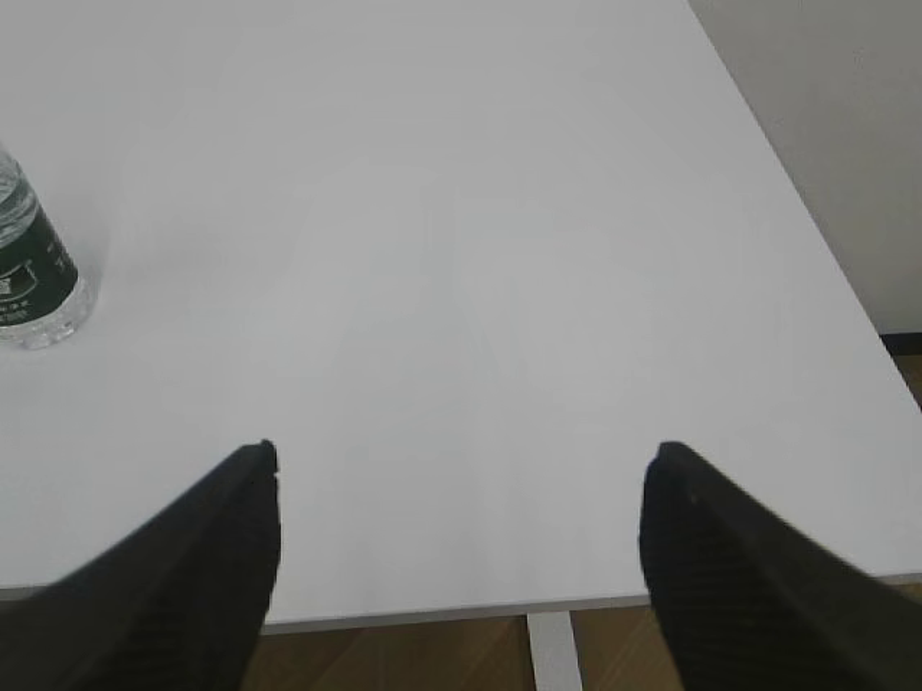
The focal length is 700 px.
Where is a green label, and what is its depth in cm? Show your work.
Location: (36, 267)
Endpoints: (38, 209), (38, 317)
Size in the image = 317 − 209 = 108 px
Physical size ≈ 6.1 cm
Depth = focal length × physical size / size in the image = 700 × 6.1 / 108 = 39.5 cm
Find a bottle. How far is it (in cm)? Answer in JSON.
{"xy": [46, 298], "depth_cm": 38.7}
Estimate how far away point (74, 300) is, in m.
0.406
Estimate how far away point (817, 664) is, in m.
0.068
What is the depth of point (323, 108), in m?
0.557
